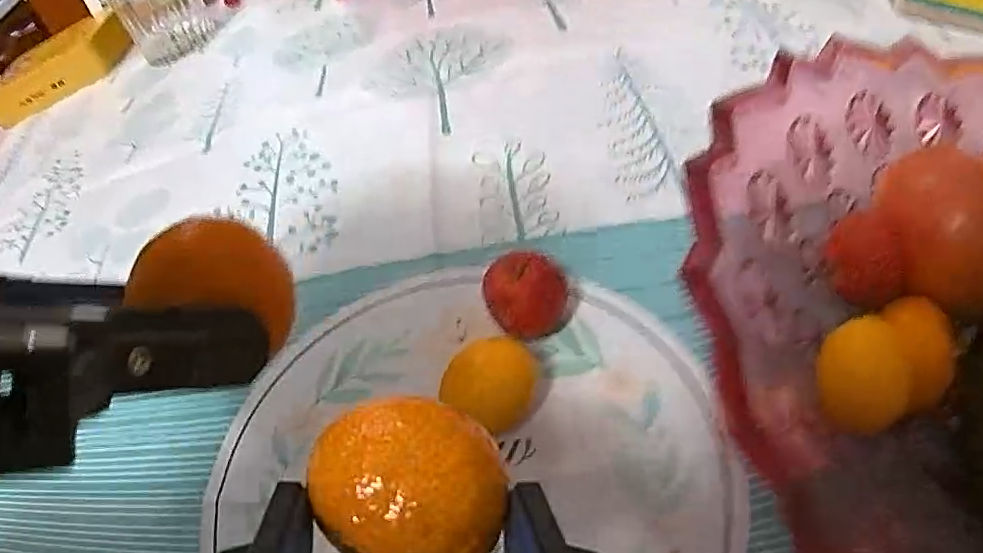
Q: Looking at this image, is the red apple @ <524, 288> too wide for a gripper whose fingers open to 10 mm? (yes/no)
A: yes
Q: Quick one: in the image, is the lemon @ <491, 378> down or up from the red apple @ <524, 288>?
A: down
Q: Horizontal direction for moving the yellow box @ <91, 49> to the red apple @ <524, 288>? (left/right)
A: right
